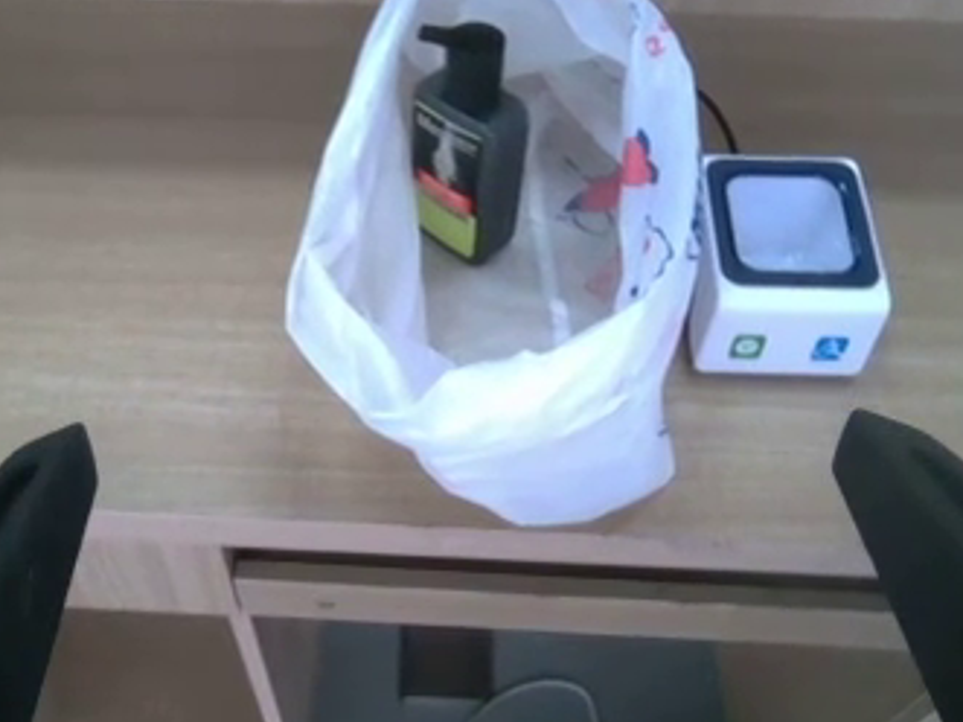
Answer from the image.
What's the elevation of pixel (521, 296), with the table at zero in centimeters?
about 0.0 cm
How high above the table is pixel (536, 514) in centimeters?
about 2.1 cm
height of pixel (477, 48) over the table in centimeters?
about 13.2 cm
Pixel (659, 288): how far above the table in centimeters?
about 10.6 cm
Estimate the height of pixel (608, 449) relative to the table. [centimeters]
about 6.0 cm
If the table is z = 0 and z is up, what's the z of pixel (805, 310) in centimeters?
about 4.9 cm
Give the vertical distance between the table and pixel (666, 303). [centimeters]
about 9.9 cm
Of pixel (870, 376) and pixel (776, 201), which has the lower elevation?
pixel (870, 376)
